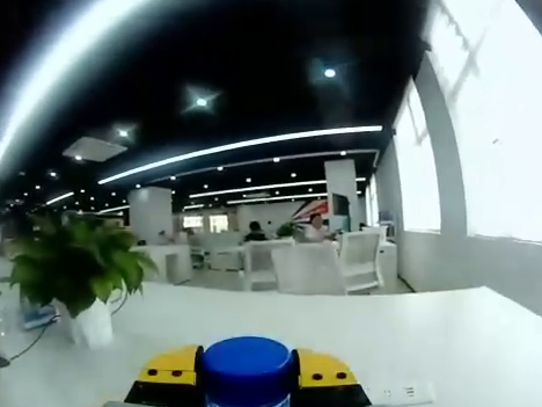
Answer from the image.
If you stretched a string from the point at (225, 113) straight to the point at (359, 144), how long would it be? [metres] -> 2.87 m.
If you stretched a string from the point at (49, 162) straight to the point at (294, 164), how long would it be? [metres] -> 5.12 m.
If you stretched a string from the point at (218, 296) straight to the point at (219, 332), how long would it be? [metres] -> 0.39 m.
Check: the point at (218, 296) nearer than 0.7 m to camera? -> No.
